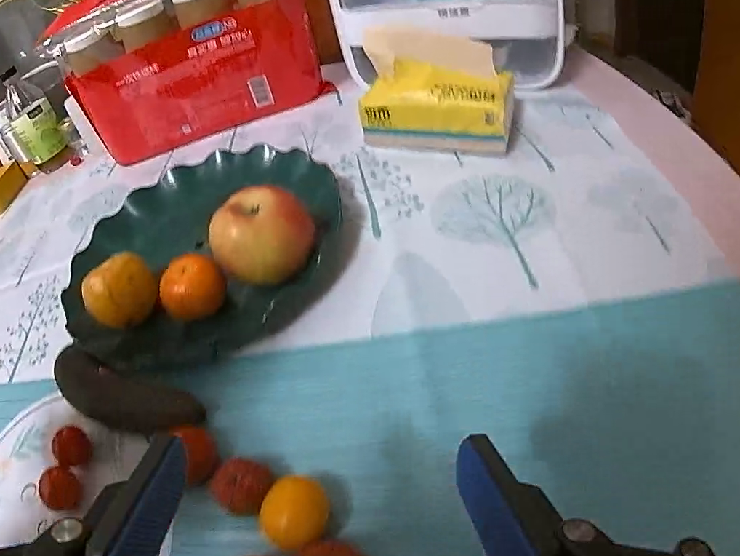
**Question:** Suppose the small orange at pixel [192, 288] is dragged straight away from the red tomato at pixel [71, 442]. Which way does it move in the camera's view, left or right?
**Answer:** right

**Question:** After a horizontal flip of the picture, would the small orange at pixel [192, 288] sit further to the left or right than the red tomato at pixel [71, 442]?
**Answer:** left

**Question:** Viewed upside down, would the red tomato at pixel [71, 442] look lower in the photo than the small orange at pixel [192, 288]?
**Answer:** no

